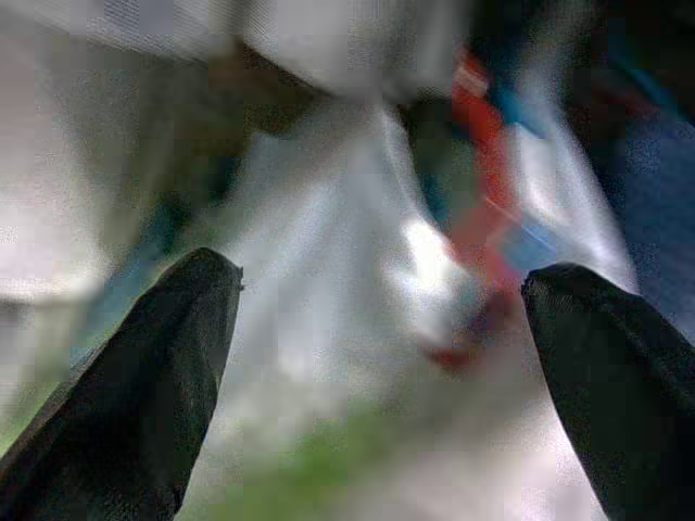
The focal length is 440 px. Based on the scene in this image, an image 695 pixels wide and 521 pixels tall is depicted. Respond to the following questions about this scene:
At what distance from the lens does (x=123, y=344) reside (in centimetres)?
6.3

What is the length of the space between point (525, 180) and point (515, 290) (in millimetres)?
37

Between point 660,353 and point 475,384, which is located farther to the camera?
point 475,384

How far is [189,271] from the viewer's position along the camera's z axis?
81 mm

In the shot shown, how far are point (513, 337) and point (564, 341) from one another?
22 mm

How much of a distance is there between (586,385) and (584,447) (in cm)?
1.1

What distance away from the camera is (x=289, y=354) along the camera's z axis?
0.168 m

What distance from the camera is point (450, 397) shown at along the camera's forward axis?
0.115 metres

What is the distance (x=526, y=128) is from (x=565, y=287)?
79mm

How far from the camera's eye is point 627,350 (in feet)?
0.222

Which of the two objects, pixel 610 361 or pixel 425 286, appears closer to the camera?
pixel 610 361

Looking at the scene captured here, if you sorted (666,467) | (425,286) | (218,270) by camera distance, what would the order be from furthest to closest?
(425,286) > (218,270) > (666,467)

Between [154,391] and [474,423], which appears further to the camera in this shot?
[474,423]

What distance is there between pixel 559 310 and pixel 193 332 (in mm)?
68

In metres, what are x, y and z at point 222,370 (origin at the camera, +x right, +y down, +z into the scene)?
(-0.026, 0.024, 0.091)

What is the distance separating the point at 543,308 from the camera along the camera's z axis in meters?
0.093

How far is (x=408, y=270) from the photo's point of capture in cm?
12.3

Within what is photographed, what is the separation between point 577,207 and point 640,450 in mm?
75

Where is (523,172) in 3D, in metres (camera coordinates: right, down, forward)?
(0.053, -0.025, 0.132)

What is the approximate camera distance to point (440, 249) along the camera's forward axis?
12.2cm

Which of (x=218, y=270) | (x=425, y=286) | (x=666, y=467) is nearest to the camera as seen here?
(x=666, y=467)

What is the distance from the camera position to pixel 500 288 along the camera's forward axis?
0.372 feet

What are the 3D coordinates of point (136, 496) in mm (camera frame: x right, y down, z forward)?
(-29, 33, 60)
